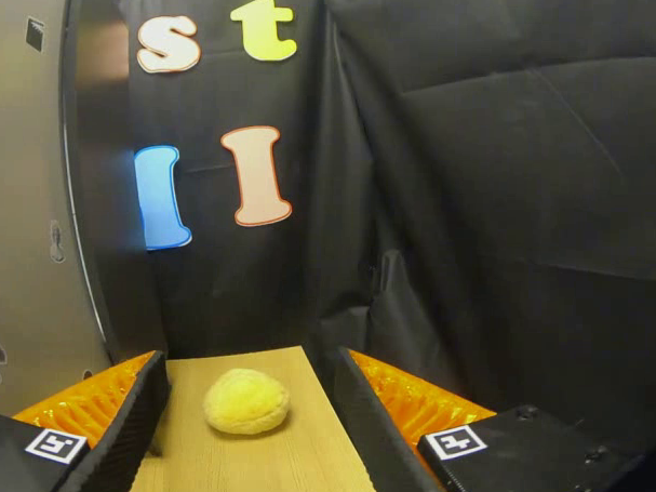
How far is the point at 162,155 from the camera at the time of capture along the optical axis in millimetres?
719

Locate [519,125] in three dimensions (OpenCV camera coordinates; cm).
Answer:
(31.9, -19.8, 46.3)

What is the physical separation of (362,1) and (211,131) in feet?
1.848

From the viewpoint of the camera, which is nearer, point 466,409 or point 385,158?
point 466,409

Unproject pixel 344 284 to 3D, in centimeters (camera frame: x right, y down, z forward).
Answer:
(4.3, 11.1, 87.3)

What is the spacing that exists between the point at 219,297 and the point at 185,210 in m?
0.269

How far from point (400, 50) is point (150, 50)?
63.0 cm

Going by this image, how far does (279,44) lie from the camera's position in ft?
2.596

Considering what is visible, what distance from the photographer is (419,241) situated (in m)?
0.721

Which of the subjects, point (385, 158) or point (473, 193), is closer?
point (473, 193)

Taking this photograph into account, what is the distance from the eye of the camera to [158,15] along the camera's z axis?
2.219 ft

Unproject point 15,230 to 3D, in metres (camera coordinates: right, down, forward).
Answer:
(-0.228, -0.006, 0.180)

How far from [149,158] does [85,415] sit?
2.527 feet

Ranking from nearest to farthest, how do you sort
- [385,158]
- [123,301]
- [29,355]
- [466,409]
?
[466,409]
[29,355]
[123,301]
[385,158]

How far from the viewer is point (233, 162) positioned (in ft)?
2.638

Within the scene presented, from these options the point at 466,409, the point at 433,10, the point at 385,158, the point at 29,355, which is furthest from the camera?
the point at 385,158

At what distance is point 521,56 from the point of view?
0.414m

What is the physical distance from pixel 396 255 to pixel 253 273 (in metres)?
0.356

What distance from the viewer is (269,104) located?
2.650ft

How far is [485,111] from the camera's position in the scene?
1.667 ft

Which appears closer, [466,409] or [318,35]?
[466,409]

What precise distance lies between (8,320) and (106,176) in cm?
29.2

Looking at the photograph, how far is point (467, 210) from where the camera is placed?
0.593m
